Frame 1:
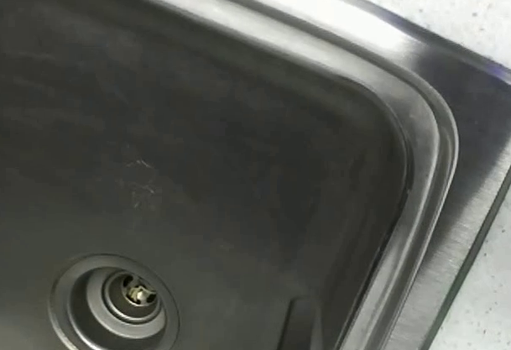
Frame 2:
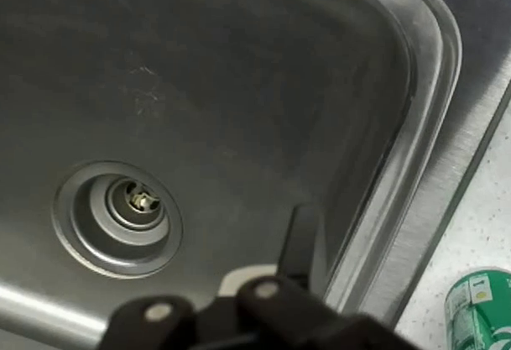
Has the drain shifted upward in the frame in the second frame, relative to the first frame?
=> Yes.
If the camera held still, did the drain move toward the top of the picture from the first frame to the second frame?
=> Yes.
